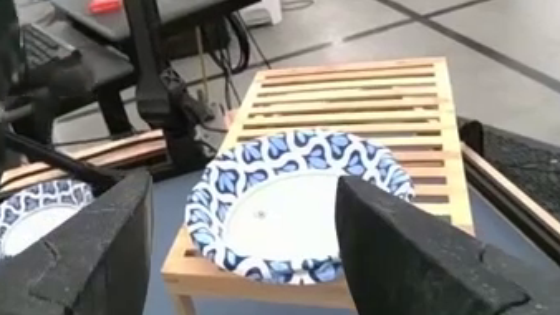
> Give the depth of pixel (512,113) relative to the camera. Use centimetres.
287.3cm
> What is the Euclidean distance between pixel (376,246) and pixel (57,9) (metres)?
1.738m
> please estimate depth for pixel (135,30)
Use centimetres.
77.8cm
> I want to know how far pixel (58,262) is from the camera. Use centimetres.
6.7cm
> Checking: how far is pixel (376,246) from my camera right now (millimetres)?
91mm
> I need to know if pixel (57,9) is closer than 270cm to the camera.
yes
